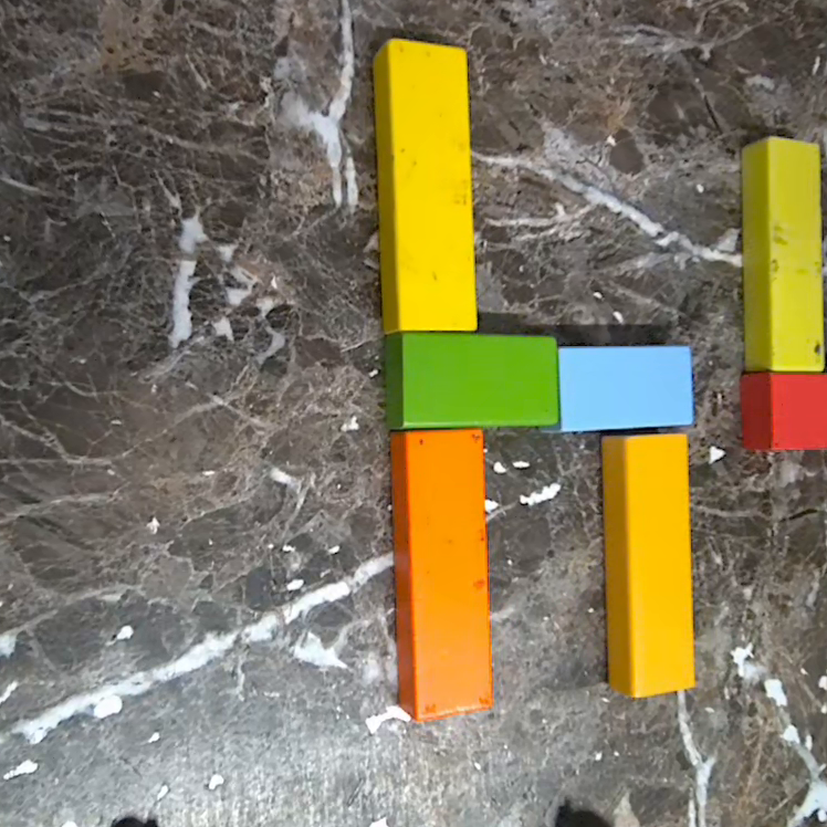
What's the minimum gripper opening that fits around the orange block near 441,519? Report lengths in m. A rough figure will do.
0.03 metres.
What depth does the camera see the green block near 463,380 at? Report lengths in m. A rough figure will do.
0.25 metres.
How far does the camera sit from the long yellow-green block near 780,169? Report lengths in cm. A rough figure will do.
30 centimetres.
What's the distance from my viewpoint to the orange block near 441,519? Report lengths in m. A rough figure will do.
0.25 metres.
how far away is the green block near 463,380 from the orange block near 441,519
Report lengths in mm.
44 millimetres.
